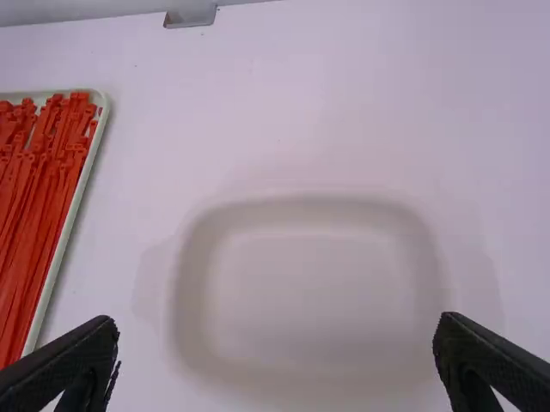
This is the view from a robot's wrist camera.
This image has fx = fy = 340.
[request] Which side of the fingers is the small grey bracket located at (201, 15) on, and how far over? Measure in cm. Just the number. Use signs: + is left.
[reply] 9.4
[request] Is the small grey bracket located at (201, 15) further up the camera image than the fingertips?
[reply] yes
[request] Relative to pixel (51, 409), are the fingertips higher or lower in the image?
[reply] higher
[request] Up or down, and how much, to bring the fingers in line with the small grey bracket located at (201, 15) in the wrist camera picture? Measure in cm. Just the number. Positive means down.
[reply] -10.9
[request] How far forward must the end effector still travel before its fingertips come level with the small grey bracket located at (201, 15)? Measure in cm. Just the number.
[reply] 40.0
